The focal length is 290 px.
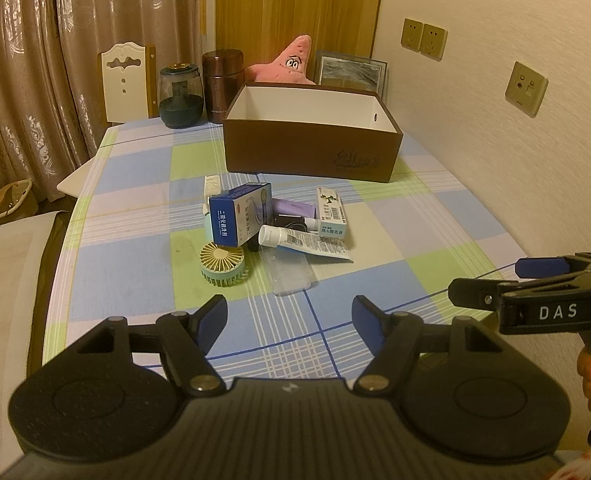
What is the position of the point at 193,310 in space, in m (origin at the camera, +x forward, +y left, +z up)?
(0.355, 0.133, -0.093)

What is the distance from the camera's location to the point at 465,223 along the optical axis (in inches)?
20.23

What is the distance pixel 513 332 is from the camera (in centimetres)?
11.6

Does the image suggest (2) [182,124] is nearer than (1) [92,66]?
Yes

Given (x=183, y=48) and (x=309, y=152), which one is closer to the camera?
(x=309, y=152)

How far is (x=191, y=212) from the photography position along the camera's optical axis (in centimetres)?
48.0

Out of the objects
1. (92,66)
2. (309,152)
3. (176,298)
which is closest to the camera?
(176,298)

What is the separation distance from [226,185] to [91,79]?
1.388 meters

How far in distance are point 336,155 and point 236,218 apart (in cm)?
27.1

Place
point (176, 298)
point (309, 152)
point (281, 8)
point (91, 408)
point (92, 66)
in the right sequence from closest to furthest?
point (91, 408)
point (176, 298)
point (309, 152)
point (281, 8)
point (92, 66)

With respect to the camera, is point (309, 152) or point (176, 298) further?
point (309, 152)

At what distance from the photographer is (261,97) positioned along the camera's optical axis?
26.57 inches

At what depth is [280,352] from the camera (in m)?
0.330

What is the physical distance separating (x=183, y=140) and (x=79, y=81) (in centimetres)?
119.6

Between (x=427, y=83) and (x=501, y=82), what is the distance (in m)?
0.242

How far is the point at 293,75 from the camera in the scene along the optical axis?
0.676 metres

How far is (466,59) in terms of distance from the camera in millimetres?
478

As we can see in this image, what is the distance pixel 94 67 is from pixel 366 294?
1.718 meters

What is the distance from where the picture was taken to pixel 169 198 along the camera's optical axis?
50.0 centimetres

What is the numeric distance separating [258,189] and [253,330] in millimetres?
199

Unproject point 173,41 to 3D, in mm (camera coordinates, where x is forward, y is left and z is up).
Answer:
(1172, 651, 1057)

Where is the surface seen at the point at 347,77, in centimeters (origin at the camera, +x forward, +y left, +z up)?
(76.6, -16.2, 49.2)

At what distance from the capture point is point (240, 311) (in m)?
0.363
